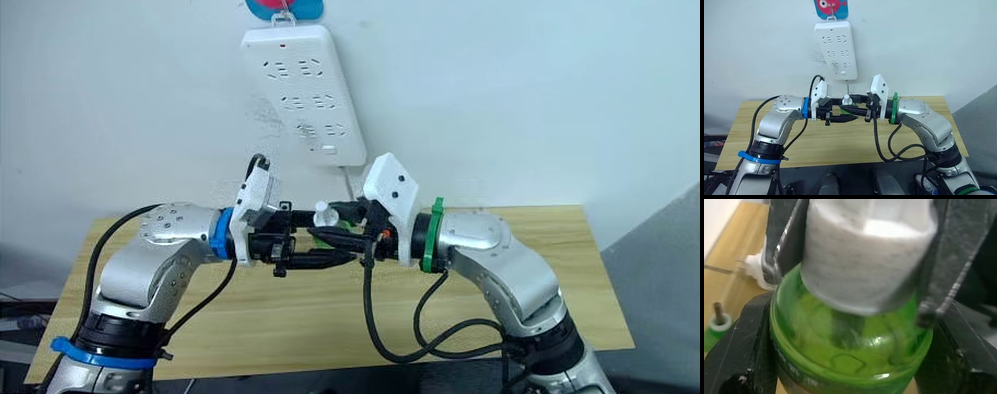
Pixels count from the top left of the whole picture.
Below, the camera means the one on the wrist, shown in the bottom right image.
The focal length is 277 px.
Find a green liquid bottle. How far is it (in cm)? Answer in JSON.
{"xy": [846, 368], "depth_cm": 5.9}
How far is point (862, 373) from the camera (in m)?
0.059
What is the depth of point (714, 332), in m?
0.269
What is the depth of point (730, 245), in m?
0.474
